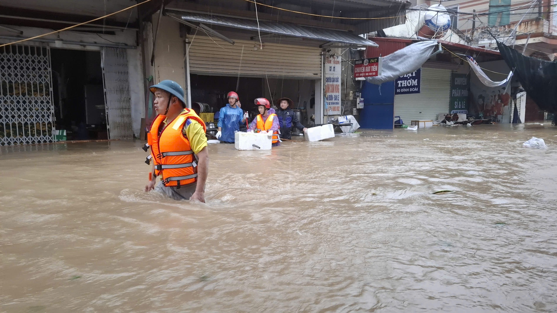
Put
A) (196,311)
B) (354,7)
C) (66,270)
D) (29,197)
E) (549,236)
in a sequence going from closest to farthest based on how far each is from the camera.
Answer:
(196,311) < (66,270) < (549,236) < (29,197) < (354,7)

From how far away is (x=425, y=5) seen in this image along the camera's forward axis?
61.5ft

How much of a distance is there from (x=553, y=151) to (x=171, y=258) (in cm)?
923

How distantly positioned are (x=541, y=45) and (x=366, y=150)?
746 inches

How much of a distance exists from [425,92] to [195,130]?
20.4m

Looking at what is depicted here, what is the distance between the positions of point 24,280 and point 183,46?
389 inches

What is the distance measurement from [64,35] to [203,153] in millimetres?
9037

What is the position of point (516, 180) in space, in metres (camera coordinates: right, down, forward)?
(3.33, 0.33, 5.61)

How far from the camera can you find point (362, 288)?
2.33 m

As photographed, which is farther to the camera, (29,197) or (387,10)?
(387,10)

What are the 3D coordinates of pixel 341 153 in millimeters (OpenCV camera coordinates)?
(1413, -65, 8945)

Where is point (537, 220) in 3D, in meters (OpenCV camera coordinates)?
(2.39, 0.59, 3.69)

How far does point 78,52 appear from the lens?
1406 centimetres

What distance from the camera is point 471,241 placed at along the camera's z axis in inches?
122

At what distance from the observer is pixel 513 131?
52.7 feet

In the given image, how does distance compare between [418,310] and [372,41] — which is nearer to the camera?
[418,310]

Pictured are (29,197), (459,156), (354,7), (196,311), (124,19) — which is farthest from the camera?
(354,7)

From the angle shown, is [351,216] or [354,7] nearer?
[351,216]

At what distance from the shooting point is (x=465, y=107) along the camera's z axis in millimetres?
24266

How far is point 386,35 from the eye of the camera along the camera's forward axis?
17.8 metres

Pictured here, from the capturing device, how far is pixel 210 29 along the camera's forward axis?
1001 cm

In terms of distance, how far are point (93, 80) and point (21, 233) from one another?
1197 centimetres

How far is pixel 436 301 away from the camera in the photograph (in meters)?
2.19
